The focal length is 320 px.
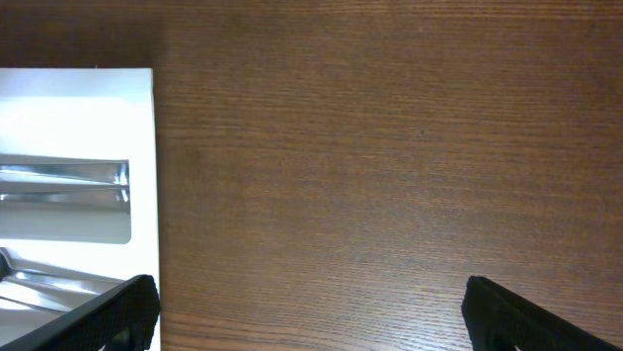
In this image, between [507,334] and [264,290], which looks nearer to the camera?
[507,334]

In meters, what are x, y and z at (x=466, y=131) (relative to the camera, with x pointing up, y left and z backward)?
(0.033, -0.117, -0.241)

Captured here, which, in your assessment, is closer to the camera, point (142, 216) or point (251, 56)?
point (142, 216)

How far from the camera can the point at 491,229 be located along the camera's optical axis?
24.5cm

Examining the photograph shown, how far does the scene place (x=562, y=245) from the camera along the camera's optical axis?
0.242 meters

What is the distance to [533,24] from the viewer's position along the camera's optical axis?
23.3 centimetres

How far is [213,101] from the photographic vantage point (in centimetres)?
25.2

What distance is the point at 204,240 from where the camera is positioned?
260mm

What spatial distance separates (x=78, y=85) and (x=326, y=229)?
199 mm

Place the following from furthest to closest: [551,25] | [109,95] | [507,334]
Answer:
[551,25]
[109,95]
[507,334]

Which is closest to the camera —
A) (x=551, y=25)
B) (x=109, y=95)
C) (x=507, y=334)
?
(x=507, y=334)

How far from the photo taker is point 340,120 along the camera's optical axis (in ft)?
0.810

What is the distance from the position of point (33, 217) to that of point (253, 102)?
0.691ft

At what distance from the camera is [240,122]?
0.252 meters

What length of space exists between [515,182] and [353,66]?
0.150 m

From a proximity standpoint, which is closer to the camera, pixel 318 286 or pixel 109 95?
pixel 109 95

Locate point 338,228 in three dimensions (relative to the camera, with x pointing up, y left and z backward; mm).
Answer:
(-42, -21, -252)

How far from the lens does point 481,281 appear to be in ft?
0.286

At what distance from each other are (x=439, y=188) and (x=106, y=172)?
0.266 m

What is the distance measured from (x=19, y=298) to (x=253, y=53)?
29.1 centimetres

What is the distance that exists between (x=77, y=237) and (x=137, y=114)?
5.43 inches

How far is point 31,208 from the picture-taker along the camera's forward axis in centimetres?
26.3

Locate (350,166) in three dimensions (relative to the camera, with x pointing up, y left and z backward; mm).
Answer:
(7, -30, -249)
